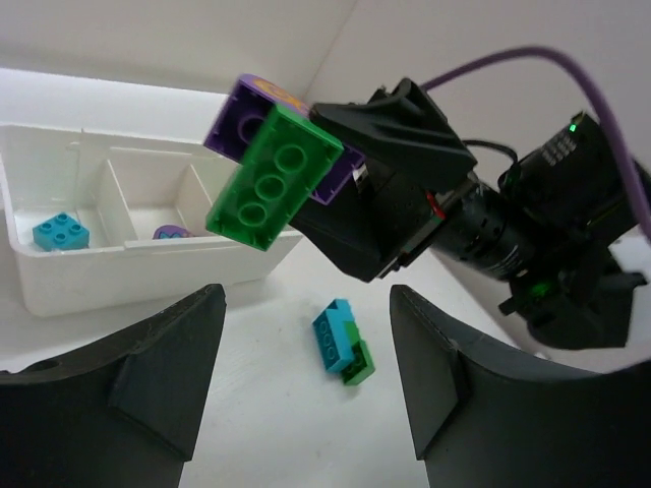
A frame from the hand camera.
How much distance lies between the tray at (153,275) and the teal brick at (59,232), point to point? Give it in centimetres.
about 9.4 centimetres
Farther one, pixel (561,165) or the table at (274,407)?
the table at (274,407)
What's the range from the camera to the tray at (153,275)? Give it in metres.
about 0.345 metres
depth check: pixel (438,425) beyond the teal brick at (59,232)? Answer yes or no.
no
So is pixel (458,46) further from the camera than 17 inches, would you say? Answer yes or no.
yes
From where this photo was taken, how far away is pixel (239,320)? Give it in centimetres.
about 42.0 centimetres
